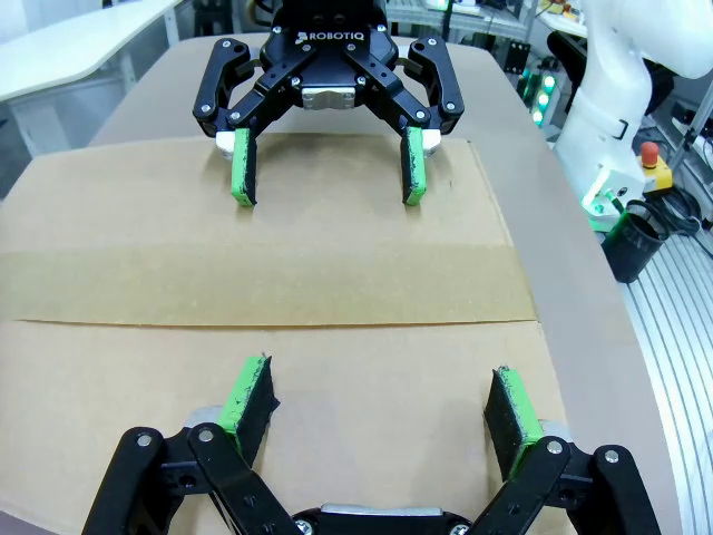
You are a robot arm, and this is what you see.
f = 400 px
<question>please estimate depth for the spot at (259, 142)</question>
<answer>25.6 cm.</answer>
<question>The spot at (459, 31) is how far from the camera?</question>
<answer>128.2 cm.</answer>
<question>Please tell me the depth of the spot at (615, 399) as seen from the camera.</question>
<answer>26.3 cm.</answer>
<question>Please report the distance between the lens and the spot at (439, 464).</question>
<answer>13.1 cm.</answer>
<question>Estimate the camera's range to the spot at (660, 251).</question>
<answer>55.6 cm.</answer>
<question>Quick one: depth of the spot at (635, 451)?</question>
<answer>23.4 cm.</answer>
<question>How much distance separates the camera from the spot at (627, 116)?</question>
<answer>45.6 cm.</answer>
